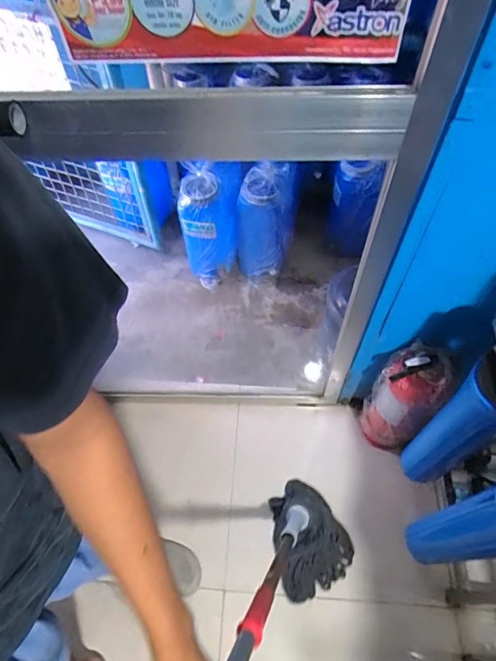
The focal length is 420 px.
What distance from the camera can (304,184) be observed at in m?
1.471

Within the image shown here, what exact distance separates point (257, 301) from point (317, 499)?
0.758 m

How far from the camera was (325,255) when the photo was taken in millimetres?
1587

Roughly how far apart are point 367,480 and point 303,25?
1.136 metres

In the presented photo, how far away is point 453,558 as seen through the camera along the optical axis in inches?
34.12

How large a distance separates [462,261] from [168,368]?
3.250 feet

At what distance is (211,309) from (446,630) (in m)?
1.188

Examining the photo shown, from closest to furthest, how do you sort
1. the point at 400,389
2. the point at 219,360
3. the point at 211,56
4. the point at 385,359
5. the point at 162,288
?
1. the point at 211,56
2. the point at 400,389
3. the point at 385,359
4. the point at 219,360
5. the point at 162,288

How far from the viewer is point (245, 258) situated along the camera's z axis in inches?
62.48

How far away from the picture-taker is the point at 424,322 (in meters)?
0.975

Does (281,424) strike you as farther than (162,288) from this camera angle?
No

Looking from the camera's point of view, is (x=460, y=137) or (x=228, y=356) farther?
(x=228, y=356)

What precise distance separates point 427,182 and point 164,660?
0.720m

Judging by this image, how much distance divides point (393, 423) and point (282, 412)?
1.214 feet

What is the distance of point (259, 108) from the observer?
0.546 m

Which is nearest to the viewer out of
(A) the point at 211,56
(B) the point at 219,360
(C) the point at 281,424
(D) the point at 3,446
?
(D) the point at 3,446

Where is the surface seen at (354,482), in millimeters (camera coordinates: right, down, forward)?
(315, 450, 1258)

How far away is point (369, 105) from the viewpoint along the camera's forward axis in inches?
21.08

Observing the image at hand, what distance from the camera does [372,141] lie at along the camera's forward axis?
0.578m

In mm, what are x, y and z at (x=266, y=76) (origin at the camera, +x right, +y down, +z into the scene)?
(22, -307, 512)

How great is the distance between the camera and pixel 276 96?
1.759 feet

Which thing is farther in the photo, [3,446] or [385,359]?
[385,359]

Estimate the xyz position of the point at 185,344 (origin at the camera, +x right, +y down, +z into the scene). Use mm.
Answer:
(-227, 50, 1534)
